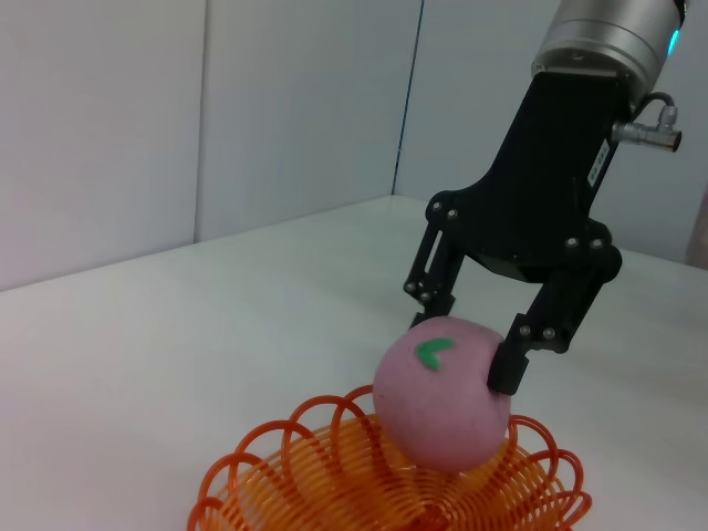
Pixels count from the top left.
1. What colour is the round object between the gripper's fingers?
The round object is pink with a small green mark.
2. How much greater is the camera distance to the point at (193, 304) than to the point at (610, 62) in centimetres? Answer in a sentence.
Along the optical axis, the point at (193, 304) is offset behind the point at (610, 62) by 22.3 centimeters.
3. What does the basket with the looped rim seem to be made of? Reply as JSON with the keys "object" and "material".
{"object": "basket", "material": "woven plastic"}
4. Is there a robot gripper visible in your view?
Yes, a black one.
